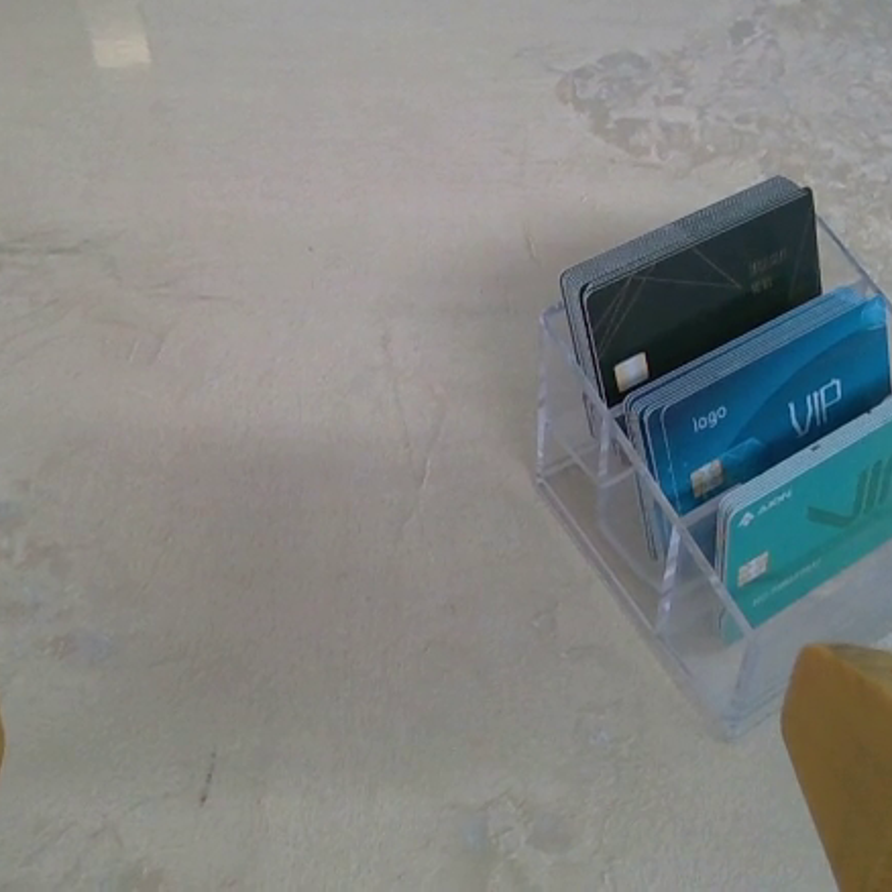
If you slide a sheet of paper down over the printed photo from its top edge, which of the black VIP credit card at (703, 280) or the teal-blue card at (848, 493) gets hidden first?
the black VIP credit card
If the picture were flipped upside down, would the teal-blue card at (848, 493) be below the black VIP credit card at (703, 280)?
no
After rotating the image 360 degrees, does the teal-blue card at (848, 493) appear to the left of the black VIP credit card at (703, 280)?
no
If this photo were rotated 90 degrees clockwise, would the teal-blue card at (848, 493) end up below or above the black VIP credit card at (703, 280)?
below
